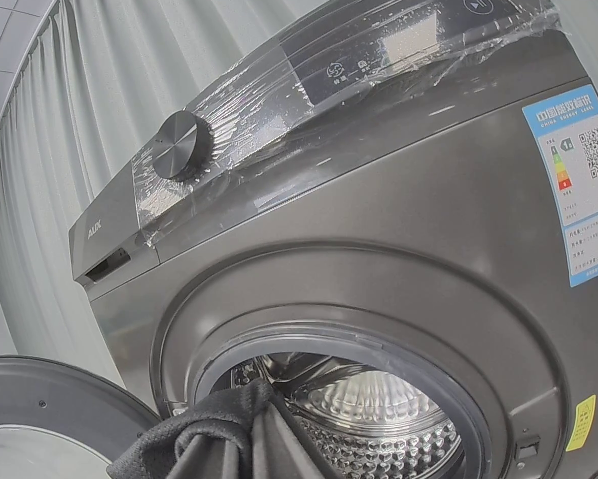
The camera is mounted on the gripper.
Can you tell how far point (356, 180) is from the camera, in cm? The camera is 17.0 cm from point (356, 180).
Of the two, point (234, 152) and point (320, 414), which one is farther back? Point (320, 414), it's more distant.
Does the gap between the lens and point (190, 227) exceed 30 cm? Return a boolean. False
